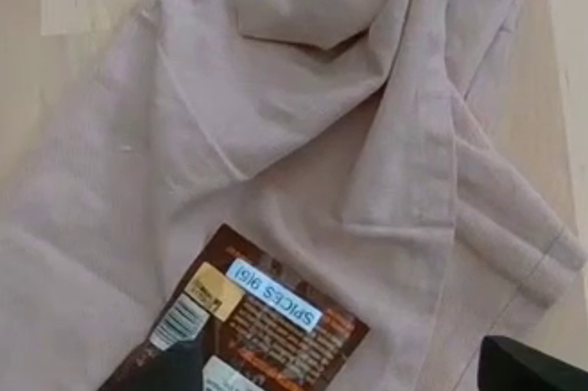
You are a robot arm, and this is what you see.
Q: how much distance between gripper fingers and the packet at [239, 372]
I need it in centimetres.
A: ~13.3 cm.
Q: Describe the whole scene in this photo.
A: A crumpled, pale pinkish-beige cloth is spread over a light wooden surface. A dark brown printed packet with several labels lies on it near the bottom, and dark gripper fingertips show at the lower edge.
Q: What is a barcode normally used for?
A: It is scanned to identify a product, for example at a shop checkout.
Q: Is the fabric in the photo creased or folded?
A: Yes, the fabric has several visible folds and creases.
